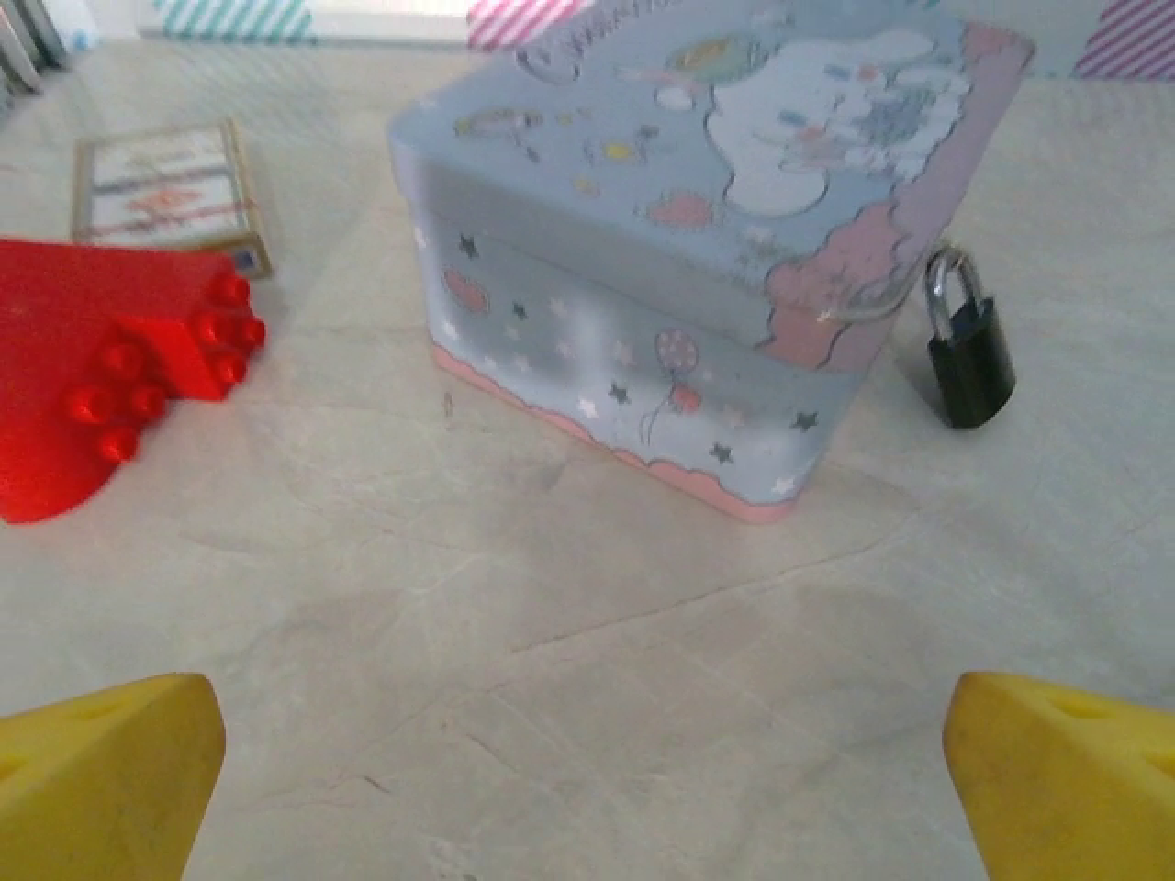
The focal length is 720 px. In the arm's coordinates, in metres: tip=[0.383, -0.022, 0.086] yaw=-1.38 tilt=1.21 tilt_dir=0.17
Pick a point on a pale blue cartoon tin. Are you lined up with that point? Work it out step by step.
Pale blue cartoon tin: pixel (683, 202)
Going straight down, the gripper lands at: (566, 852)
Gap right in the image ≈ 0.022 m
Gap up in the image ≈ 0.110 m
Image right, in the arm's axes = (cos(yaw), sin(yaw)) = (cos(-1.38), sin(-1.38)) = (0.190, -0.982)
Image up, in the arm's axes = (-sin(yaw), cos(yaw)) = (0.982, 0.190)
Move = gap right * image right + gap up * image up = 0.022 * (0.190, -0.982) + 0.110 * (0.982, 0.190) = (0.112, -0.001) m
Goal = tip + move = (0.383, -0.022) + (0.112, -0.001) = (0.495, -0.023) m
Length of the move = sqrt(0.112^2 + (-0.001)^2) = 0.112 m
Lined up (within 0.02 m)? 0.112 >= 0.02, so no
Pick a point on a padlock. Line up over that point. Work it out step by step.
Padlock: pixel (968, 347)
Going straight down, the gripper lands at: (566, 852)
Gap right in the image ≈ 0.113 m
Gap up in the image ≈ 0.123 m
Image right, in the arm's axes = (cos(yaw), sin(yaw)) = (cos(-1.38), sin(-1.38)) = (0.190, -0.982)
Image up, in the arm's axes = (-sin(yaw), cos(yaw)) = (0.982, 0.190)
Move = gap right * image right + gap up * image up = 0.113 * (0.190, -0.982) + 0.123 * (0.982, 0.190) = (0.142, -0.088) m
Goal = tip + move = (0.383, -0.022) + (0.142, -0.088) = (0.525, -0.110) m
Length of the move = sqrt(0.142^2 + (-0.088)^2) = 0.167 m
Lined up to begin with (within 0.02 m)? 0.167 >= 0.02, so no
